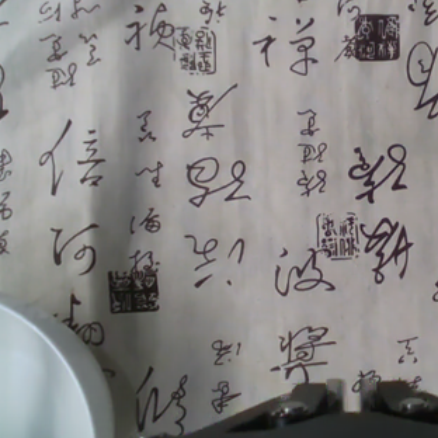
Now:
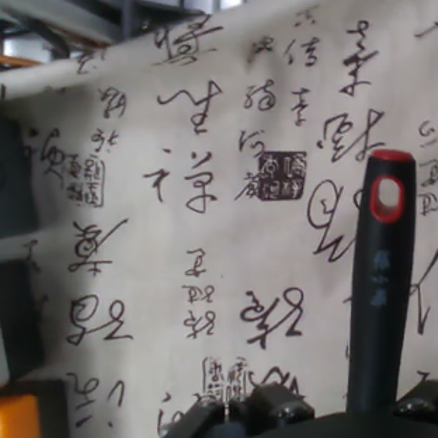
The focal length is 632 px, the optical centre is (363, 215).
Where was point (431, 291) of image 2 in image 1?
[65, 156]
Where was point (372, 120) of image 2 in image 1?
[0, 3]
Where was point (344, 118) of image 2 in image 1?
out of view
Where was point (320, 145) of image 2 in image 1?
out of view
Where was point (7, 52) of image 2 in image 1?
out of view
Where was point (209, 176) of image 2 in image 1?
out of view
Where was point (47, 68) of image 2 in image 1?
out of view
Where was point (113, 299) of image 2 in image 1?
out of view
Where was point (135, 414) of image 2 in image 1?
out of view
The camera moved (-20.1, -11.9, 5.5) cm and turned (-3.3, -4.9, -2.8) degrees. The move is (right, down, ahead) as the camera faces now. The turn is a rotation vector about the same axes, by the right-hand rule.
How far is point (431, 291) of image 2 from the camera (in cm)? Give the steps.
Match in image 1: (65, 156)
Lens distortion: small
With the camera's turn undone = (65, 156) rotated by (3.3, 4.9, 2.8) degrees = (131, 109)
Shift in x = 131 - 431 = -300 px
Pixels from centre = 131 - 363 = -232 px
Depth = (focal length · move right - pixels from centre · move ahead) / shift = (632 · (-20.1) - (-232) · 5.5) / (-300) = (-12703.2 - (-1276)) / (-300) = -11427.2 / (-300) = 38.1 cm
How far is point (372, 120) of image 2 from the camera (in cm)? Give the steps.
Match in image 1: (0, 3)
Lens distortion: small
With the camera's turn undone = (0, 3) rotated by (3.3, 4.9, 2.8) degrees = (73, -44)
Shift in x = 73 - 372 = -299 px
Pixels from centre = 73 - 363 = -290 px
Depth = (focal length · move right - pixels from centre · move ahead) / shift = (632 · (-20.1) - (-290) · 5.5) / (-299) = (-12703.2 - (-1595)) / (-299) = -11108.2 / (-299) = 37.2 cm
